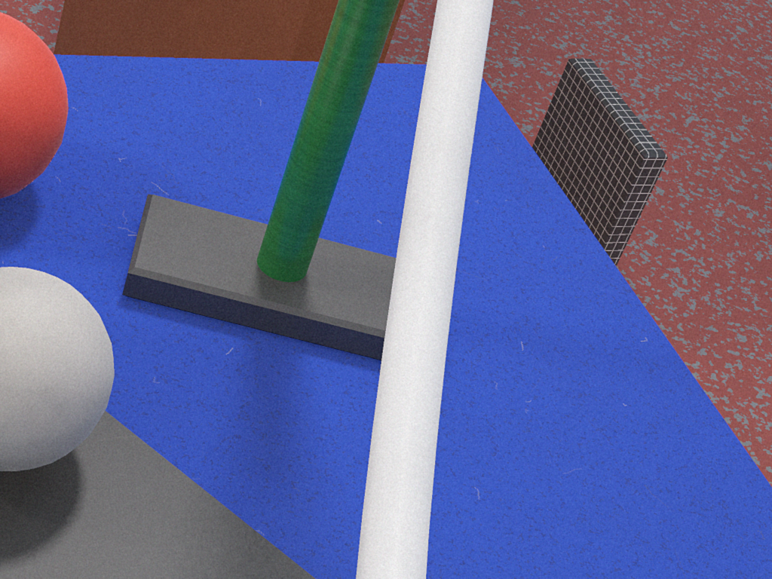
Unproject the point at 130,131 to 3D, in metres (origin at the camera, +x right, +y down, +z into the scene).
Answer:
(-0.110, -0.068, 0.761)

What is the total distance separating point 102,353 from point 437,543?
14.0cm

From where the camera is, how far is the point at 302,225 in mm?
671

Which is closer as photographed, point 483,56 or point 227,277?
point 483,56

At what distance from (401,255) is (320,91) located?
28.5 cm

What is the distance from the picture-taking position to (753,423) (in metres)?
2.220

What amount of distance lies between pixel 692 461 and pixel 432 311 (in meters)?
0.372

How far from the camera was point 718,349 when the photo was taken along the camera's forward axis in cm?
232.1

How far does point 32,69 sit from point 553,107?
155.9cm

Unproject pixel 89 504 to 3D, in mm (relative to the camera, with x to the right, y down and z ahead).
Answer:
(-99, 72, 589)

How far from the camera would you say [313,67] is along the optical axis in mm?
845

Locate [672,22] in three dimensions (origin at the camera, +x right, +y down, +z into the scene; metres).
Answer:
(0.490, -0.456, 3.023)

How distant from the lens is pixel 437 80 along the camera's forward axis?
0.384 meters

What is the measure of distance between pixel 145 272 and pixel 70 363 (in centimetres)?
11.7

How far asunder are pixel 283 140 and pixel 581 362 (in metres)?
0.171

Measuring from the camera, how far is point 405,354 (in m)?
0.343

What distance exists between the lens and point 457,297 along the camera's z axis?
73.8 cm

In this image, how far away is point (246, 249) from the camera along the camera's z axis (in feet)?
2.283

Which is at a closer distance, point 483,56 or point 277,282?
point 483,56

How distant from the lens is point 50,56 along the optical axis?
677mm
